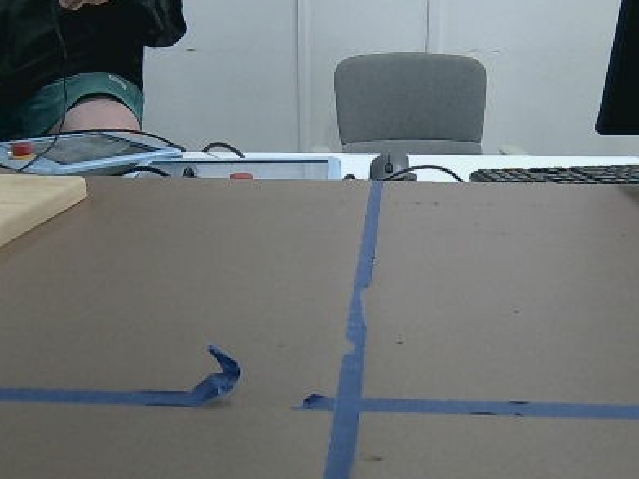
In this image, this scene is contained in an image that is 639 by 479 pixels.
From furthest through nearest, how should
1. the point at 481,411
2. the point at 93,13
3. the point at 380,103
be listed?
the point at 380,103 > the point at 93,13 > the point at 481,411

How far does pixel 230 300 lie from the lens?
404 mm

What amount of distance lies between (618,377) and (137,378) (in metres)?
0.204

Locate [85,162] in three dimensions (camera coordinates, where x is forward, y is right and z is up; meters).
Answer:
(1.128, -0.342, 0.113)

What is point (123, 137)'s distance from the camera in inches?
52.27

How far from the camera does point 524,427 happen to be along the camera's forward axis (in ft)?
0.911

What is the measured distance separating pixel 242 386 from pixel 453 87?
1.975m

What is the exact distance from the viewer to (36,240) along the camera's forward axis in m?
0.507

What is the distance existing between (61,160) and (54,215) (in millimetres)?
620

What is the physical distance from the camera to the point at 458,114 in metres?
2.195

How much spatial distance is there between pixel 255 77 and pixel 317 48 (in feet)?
0.761

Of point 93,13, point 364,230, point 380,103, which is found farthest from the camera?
point 380,103

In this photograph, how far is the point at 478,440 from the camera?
0.884 ft

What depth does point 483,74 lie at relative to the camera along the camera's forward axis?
2.184 m

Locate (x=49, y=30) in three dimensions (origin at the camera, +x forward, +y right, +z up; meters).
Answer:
(1.631, -0.566, 0.440)

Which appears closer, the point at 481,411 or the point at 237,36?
the point at 481,411

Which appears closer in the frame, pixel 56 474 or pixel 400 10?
pixel 56 474

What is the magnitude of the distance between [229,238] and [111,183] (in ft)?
0.674

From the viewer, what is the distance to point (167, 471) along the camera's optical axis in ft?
0.838

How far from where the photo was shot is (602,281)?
0.429 m

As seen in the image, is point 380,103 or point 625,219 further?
point 380,103

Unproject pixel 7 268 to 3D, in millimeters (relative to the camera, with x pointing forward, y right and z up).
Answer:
(457, -185, -17)

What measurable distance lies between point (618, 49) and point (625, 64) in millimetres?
15
